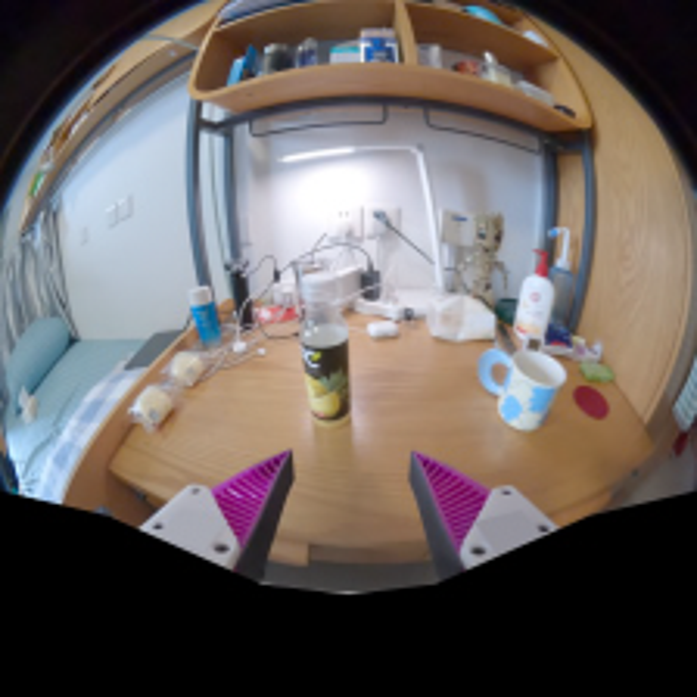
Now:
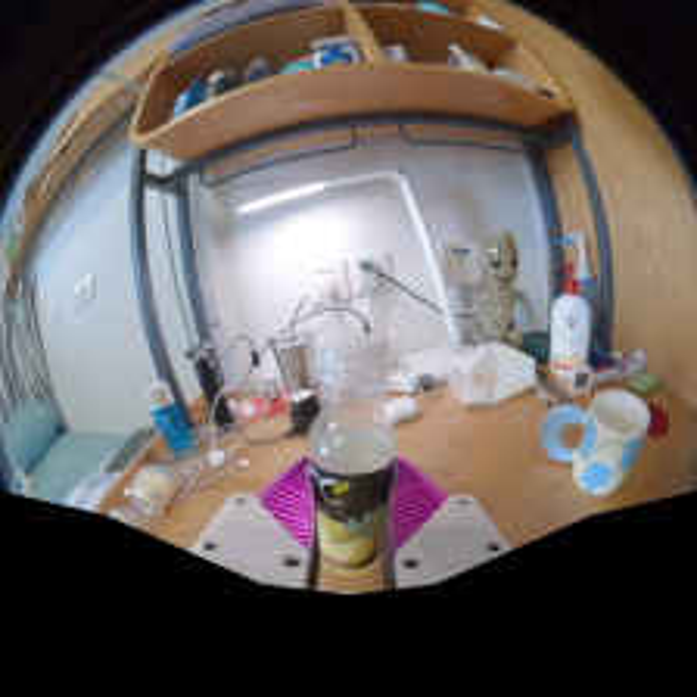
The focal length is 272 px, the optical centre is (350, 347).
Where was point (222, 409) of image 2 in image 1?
[247, 311]
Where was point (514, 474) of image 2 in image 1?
[452, 389]
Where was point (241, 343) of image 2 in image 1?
[267, 261]
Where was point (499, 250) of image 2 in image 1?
[486, 226]
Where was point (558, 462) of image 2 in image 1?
[489, 392]
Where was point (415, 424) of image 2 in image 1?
[392, 342]
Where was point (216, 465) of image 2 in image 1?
[238, 352]
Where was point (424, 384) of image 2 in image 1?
[407, 314]
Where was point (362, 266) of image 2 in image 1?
[375, 215]
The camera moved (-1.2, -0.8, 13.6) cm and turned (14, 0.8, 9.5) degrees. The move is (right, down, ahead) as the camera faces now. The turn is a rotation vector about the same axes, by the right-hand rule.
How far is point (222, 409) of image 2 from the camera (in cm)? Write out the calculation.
Same point in image 1: (247, 311)
Lens distortion: too large to triangulate
Estimated depth: about 43.8 cm
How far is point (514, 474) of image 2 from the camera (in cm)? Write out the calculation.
Same point in image 1: (452, 389)
Lens distortion: too large to triangulate
Estimated depth: about 22.7 cm
